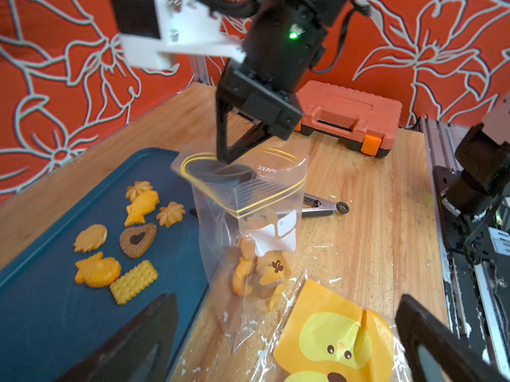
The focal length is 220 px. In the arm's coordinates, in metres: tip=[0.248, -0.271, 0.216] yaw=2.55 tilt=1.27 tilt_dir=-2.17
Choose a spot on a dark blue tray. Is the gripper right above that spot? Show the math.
Dark blue tray: at (44, 319)
Where the gripper would land: (285, 373)
Offset right in the picture: about -0.282 m
Offset up in the picture: about 0.045 m
Picture right, in the arm's axes = (cos(yaw), sin(yaw)) = (cos(2.55), sin(2.55)) = (-0.830, 0.558)
Picture up, in the arm's axes = (-sin(yaw), cos(yaw)) = (-0.558, -0.830)
Move = offset right * picture right + offset up * picture up = -0.282 * (-0.830, 0.558) + 0.045 * (-0.558, -0.830) = (0.209, -0.195) m
Target = tip + move = (0.248, -0.271) + (0.209, -0.195) = (0.457, -0.466) m
Length of the move = sqrt(0.209^2 + (-0.195)^2) = 0.286 m
Lined up (within 0.02 m)? 0.286 >= 0.02, so no
